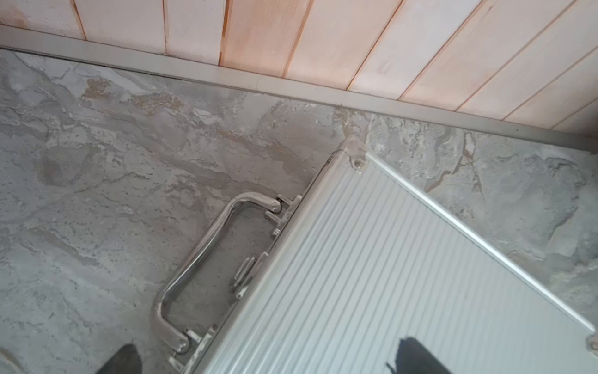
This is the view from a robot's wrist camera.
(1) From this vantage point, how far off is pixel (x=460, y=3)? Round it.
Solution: Approximately 26 centimetres.
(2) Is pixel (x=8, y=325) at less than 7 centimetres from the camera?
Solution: No
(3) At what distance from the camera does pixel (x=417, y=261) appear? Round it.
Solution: That's 19 centimetres.
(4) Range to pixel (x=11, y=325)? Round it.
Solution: That's 16 centimetres.
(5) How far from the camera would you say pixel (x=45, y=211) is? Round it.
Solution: 18 centimetres or so.
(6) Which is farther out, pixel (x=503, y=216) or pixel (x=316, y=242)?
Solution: I'd go with pixel (x=503, y=216).
